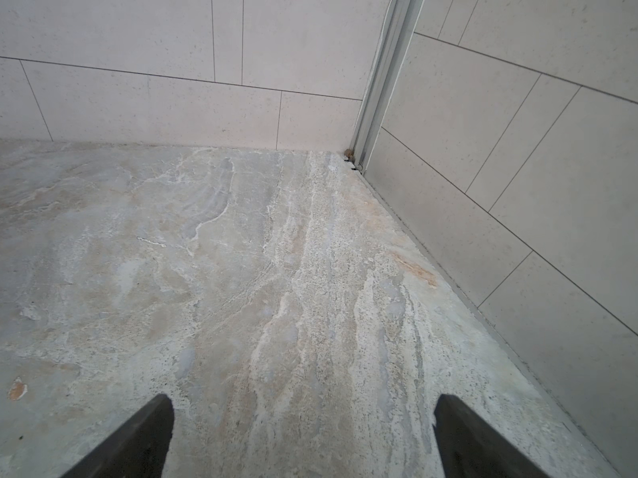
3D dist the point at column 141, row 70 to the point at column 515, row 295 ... 0.50 meters
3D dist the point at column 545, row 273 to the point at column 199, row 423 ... 0.31 meters
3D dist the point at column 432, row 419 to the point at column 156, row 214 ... 0.29 meters
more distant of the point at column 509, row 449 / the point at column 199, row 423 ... the point at column 199, row 423
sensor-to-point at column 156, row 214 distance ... 0.26 meters
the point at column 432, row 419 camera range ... 0.18 meters
